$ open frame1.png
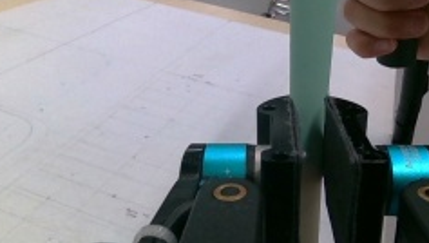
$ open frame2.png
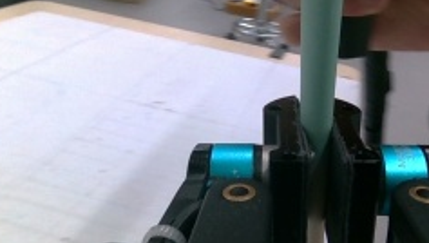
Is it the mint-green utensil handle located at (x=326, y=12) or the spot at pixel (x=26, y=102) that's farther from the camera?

the spot at pixel (x=26, y=102)

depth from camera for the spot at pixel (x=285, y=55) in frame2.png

59.2 centimeters

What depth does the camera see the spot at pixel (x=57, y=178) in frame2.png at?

31.2 centimeters

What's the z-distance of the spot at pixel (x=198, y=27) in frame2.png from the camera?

260.0 centimeters

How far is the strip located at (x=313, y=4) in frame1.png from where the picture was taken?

8.8 centimeters

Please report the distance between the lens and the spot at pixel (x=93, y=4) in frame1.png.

59.5 centimeters

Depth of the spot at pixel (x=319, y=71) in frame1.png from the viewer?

9.2 centimeters

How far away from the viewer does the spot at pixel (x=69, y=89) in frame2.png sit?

43.3 centimeters

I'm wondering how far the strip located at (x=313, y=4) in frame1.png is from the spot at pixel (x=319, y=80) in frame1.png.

1.8 centimeters

